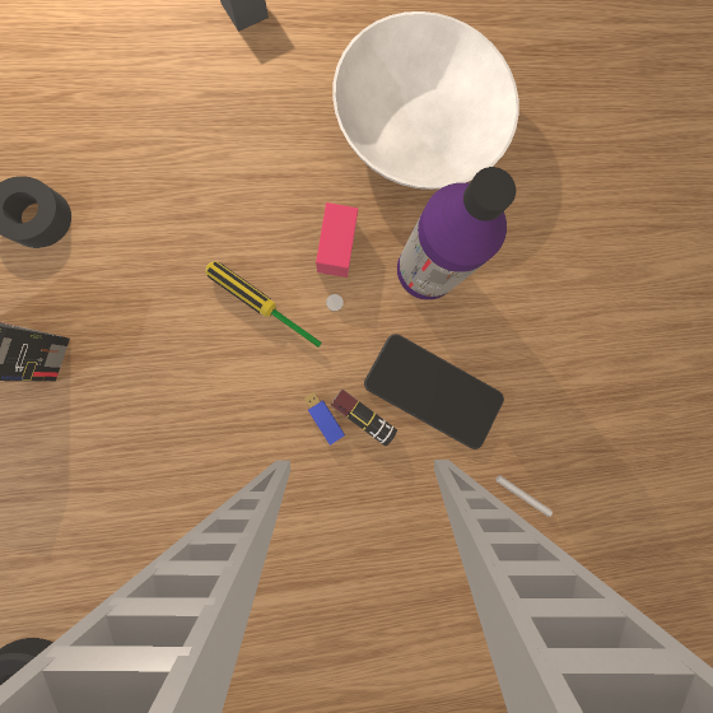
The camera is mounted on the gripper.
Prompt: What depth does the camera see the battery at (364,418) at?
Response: ~31.7 cm

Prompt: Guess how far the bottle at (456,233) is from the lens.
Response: ~23.4 cm

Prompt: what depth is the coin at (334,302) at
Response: ~34.4 cm

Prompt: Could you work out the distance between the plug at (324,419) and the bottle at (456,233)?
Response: ~20.7 cm

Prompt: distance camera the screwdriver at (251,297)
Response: ~32.2 cm

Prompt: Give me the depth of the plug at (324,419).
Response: ~32.5 cm

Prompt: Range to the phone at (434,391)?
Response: ~33.7 cm

